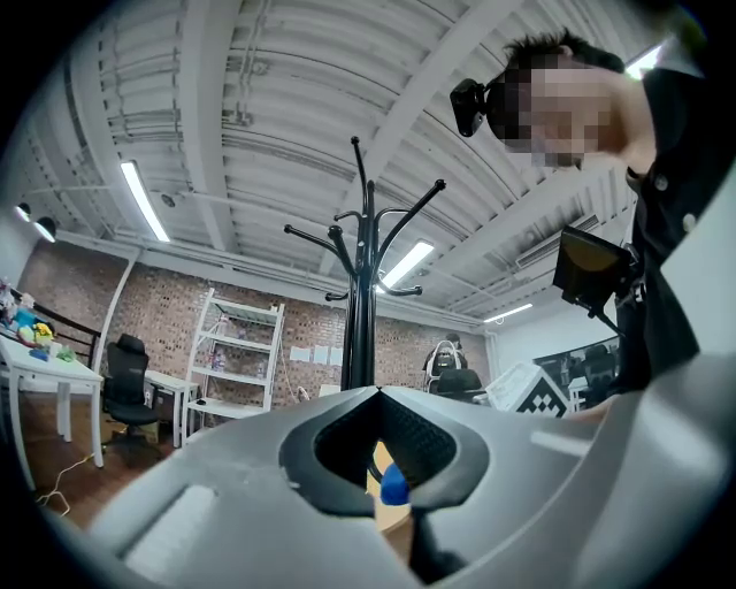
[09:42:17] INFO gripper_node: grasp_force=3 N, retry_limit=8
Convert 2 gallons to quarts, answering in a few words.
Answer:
8 quarts
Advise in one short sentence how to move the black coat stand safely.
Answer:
Grip it by its central post and keep it upright so its arms don't catch on anything.
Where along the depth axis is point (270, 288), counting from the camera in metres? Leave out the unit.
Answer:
2.67
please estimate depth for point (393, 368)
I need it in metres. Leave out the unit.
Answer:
3.25
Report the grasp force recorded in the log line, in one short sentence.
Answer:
The recorded grasp force is 3 N.
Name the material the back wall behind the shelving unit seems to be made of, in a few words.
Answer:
Brick
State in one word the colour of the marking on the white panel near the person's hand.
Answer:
Black
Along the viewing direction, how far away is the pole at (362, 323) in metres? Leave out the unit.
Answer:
0.29
